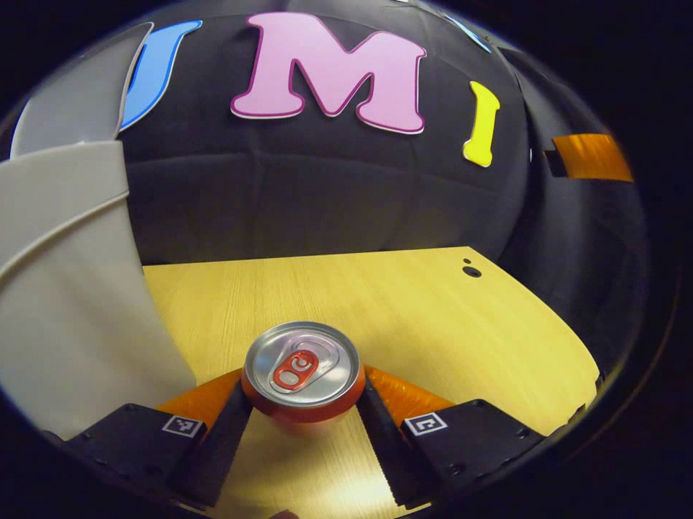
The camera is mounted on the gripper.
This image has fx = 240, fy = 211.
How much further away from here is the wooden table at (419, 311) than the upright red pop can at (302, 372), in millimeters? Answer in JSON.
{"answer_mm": 306}
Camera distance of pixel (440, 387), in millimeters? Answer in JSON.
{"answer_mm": 260}
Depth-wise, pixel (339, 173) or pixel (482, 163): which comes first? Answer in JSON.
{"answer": "pixel (339, 173)"}
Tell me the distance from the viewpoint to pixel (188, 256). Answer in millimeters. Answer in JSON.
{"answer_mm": 402}
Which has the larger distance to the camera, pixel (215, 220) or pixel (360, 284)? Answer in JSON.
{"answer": "pixel (360, 284)"}
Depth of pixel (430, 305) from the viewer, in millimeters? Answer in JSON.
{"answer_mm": 419}
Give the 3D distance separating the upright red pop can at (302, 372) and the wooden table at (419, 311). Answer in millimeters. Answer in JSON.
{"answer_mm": 347}
